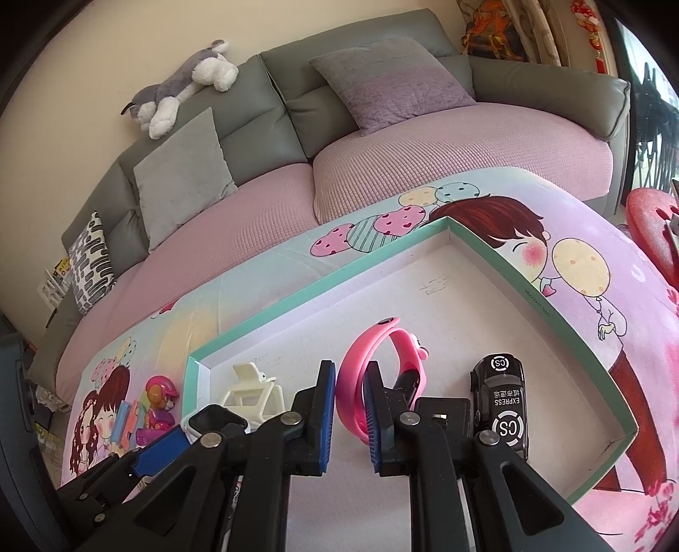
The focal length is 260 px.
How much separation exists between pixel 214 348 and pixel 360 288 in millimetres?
155

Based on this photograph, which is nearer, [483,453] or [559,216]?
[483,453]

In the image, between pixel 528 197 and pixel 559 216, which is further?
pixel 528 197

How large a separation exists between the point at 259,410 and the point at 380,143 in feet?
1.877

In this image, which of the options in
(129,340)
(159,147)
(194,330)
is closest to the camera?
(194,330)

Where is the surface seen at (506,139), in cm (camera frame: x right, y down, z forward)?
(32.0, -31.7, 37.2)

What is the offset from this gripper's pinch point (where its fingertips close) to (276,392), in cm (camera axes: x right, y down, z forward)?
(-5.1, 3.2, 5.0)

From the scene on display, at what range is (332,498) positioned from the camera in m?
0.132

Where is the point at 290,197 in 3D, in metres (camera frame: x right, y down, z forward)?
(-0.119, -0.224, 0.532)

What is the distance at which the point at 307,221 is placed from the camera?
1.499 ft

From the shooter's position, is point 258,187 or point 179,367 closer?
point 179,367

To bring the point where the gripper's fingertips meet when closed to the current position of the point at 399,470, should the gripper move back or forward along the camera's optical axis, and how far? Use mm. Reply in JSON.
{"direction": "back", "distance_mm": 64}

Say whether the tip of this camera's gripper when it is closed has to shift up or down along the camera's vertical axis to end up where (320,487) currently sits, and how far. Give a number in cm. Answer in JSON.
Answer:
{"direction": "down", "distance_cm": 8.7}

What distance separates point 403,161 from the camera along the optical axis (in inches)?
16.35

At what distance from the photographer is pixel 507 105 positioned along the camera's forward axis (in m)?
0.514

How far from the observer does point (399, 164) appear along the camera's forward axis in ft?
1.358

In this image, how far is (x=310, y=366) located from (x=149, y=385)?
0.655 ft

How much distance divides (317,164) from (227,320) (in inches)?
24.05

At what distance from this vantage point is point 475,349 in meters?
0.162

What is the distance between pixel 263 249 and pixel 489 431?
41.8cm

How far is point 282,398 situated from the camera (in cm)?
18.4

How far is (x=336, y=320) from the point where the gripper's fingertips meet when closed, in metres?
0.099

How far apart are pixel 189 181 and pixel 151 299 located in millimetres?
437

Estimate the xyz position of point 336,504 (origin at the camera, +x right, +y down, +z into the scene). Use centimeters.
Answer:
(-0.5, 13.0, 12.9)

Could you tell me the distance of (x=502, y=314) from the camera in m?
0.169

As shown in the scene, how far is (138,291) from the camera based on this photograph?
0.552m

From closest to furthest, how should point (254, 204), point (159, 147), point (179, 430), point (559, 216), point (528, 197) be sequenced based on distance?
point (179, 430)
point (559, 216)
point (528, 197)
point (254, 204)
point (159, 147)
